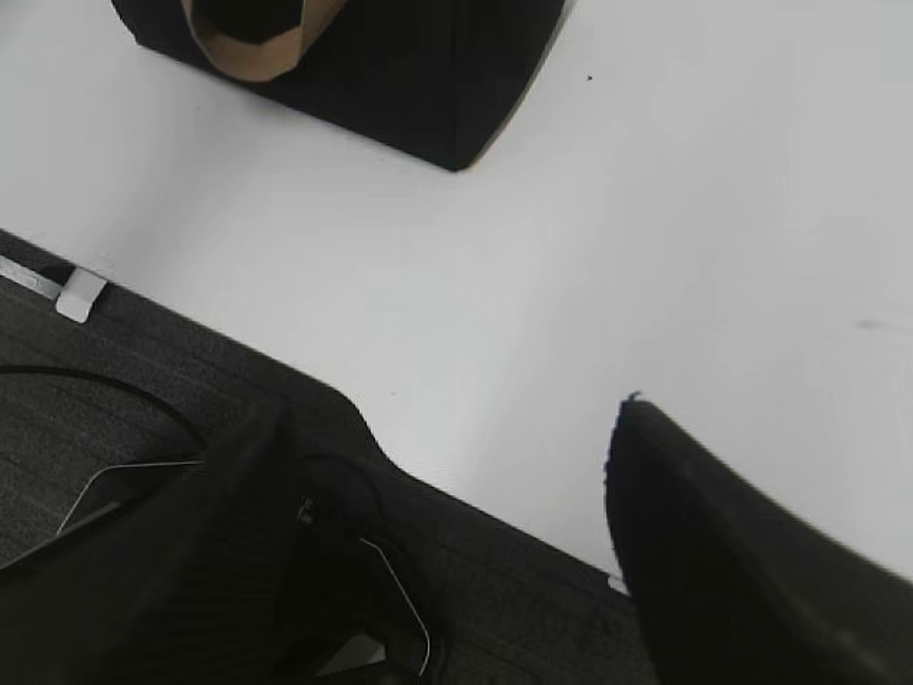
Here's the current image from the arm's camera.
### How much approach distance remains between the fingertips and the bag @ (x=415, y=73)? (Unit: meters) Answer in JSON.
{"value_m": 0.283}

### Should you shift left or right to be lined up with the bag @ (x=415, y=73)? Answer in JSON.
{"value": "left"}

